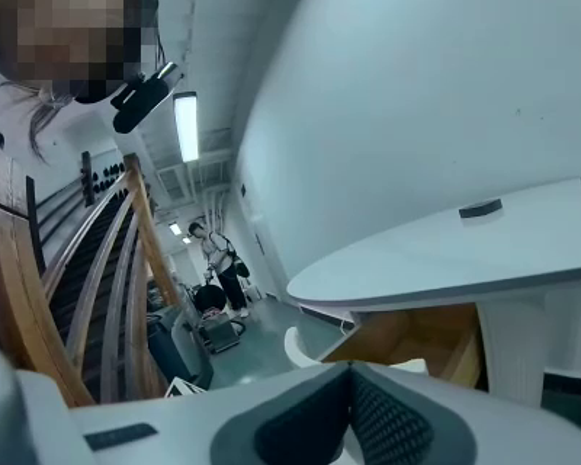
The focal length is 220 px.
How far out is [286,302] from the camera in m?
3.503

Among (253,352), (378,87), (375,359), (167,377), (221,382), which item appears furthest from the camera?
(253,352)

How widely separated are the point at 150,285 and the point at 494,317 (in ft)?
10.499

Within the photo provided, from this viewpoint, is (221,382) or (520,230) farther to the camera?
(221,382)

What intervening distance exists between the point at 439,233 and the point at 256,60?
7.724ft

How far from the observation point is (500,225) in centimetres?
22.4

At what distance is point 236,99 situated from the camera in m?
2.714

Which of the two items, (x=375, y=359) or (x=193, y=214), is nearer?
(x=375, y=359)

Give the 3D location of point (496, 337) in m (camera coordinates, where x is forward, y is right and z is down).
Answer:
(0.188, 0.265, 0.139)

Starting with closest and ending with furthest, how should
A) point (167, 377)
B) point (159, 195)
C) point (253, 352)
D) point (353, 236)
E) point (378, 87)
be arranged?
1. point (378, 87)
2. point (353, 236)
3. point (167, 377)
4. point (253, 352)
5. point (159, 195)

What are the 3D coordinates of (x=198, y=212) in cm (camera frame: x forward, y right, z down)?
(547.5, -227.3, -49.4)

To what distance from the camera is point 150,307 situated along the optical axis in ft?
8.268

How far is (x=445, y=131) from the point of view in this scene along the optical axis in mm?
619

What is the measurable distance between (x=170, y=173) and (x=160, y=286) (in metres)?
2.227

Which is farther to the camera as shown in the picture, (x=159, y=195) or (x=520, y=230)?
(x=159, y=195)

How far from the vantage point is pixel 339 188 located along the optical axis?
4.310 ft

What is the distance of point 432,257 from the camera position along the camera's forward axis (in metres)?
0.229

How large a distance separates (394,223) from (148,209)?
2713 mm

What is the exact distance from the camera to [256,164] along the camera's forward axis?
2.648m

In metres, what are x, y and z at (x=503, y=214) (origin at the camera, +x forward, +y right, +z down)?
(0.271, 0.364, -0.042)

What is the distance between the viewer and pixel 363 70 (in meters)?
0.869

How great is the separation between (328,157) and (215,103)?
7.088 ft

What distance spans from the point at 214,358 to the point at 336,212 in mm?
2271
